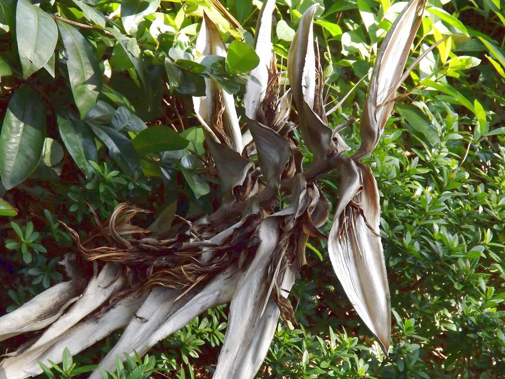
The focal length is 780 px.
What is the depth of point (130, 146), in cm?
114.1
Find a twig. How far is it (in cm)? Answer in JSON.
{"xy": [81, 25], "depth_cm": 111.5}
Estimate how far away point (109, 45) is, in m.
1.154
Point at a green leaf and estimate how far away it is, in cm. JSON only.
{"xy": [81, 68], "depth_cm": 108.4}
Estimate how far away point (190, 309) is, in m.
0.998
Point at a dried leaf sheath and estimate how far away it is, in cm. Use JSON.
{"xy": [361, 249], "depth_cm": 99.1}
